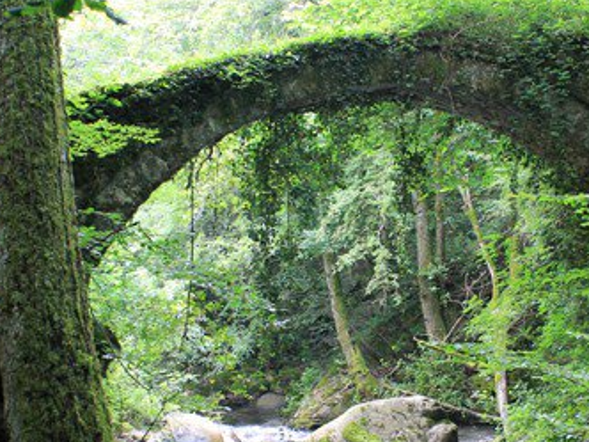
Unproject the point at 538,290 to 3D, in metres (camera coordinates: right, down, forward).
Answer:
(2.19, 0.62, 6.24)

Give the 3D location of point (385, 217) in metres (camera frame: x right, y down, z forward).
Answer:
(1.98, -0.06, 15.24)

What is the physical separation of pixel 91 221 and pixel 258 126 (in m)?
2.44

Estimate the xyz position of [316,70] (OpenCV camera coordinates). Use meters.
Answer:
(0.29, -1.83, 8.85)

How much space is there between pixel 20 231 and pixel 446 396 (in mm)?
11738

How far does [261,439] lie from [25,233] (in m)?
11.6

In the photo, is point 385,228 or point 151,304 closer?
point 151,304

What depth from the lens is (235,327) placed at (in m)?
17.3

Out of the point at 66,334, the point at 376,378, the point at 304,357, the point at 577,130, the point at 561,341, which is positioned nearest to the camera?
the point at 66,334

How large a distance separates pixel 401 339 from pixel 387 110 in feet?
28.5

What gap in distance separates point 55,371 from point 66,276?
0.35 metres

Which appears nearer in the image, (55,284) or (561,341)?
(55,284)

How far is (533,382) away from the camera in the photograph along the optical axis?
388 inches

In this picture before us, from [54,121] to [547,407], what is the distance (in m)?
3.92

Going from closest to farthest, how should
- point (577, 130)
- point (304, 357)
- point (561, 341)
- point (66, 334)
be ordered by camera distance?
1. point (66, 334)
2. point (561, 341)
3. point (577, 130)
4. point (304, 357)

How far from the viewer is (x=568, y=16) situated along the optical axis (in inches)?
339

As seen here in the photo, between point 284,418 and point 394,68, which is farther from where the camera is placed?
point 284,418

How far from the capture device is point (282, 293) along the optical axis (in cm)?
1884

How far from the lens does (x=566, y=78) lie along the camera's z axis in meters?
8.34

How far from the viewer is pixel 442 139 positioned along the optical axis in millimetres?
9389

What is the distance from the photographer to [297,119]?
30.1ft

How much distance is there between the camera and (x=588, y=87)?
8425 mm

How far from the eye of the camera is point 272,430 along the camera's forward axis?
48.0 ft
